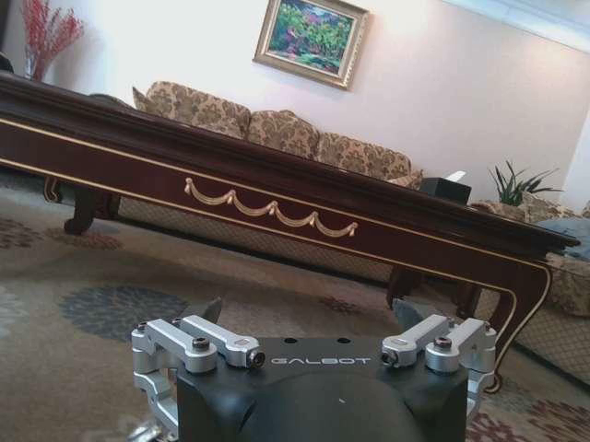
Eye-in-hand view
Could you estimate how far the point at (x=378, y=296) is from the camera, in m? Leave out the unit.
1.950
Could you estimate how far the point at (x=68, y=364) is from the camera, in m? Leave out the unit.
0.674
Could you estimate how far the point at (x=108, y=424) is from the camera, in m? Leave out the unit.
0.555
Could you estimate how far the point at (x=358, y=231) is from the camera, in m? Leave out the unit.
0.962
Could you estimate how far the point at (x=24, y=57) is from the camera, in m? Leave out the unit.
2.683
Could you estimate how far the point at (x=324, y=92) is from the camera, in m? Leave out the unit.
2.959
